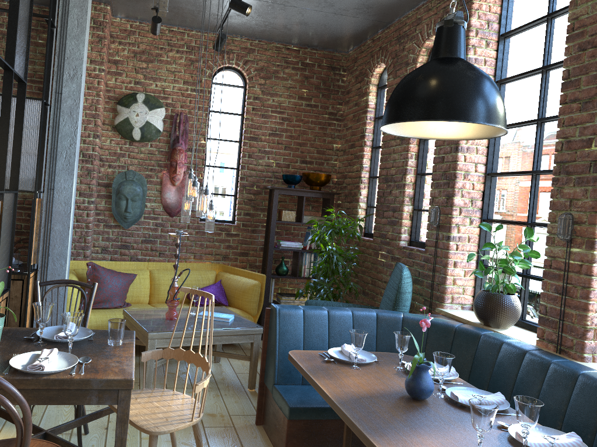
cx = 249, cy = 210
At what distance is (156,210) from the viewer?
5.61m

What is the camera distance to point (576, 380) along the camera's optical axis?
242 cm

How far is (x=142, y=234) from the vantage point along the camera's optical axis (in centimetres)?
558

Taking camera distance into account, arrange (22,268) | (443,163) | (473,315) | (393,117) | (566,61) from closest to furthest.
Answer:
(393,117), (566,61), (473,315), (443,163), (22,268)

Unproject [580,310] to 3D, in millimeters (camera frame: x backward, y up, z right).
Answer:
(-2622, -512, 1692)

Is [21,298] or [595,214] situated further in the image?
[21,298]

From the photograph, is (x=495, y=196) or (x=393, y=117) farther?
(x=495, y=196)

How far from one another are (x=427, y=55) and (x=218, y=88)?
92.3 inches

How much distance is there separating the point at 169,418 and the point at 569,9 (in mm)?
3031

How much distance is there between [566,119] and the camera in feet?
9.23

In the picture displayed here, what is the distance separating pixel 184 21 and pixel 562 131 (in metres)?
3.87

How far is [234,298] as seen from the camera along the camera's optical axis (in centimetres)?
526

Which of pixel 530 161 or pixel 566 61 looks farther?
pixel 530 161

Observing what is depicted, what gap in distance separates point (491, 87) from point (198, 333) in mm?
2613

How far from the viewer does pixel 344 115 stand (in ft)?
19.5

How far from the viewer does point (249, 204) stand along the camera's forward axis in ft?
19.1

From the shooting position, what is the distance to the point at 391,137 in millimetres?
4771

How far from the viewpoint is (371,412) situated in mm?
2119

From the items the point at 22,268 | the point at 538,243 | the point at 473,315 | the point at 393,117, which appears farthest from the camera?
the point at 22,268

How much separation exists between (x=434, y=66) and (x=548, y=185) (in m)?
1.69

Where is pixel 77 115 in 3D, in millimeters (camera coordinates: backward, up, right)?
(-3961, 732, -1331)

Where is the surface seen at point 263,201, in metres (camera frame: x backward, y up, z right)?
(-5.87, 0.11, 0.15)

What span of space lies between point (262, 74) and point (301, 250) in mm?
2036
